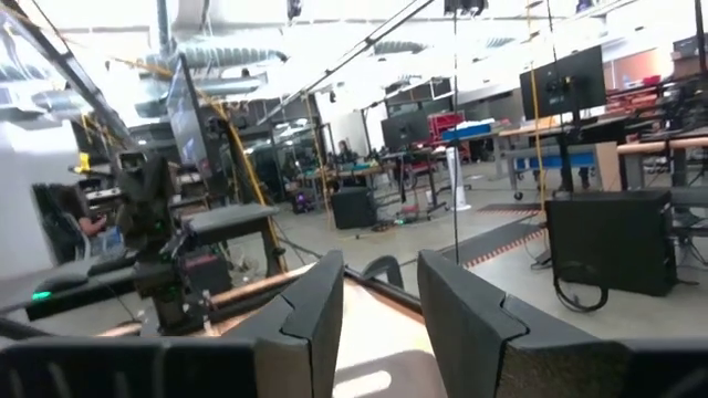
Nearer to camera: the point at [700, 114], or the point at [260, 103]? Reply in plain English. That would be the point at [700, 114].
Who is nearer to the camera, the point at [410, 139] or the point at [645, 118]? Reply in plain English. The point at [645, 118] is closer.
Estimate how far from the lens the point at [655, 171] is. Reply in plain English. It's about 2.41 meters away.
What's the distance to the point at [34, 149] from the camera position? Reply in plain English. It's about 4.52 meters away.
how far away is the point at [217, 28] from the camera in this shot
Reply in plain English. The depth is 4.12 meters.
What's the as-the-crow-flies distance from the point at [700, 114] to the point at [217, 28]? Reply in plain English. Around 4.40 meters.
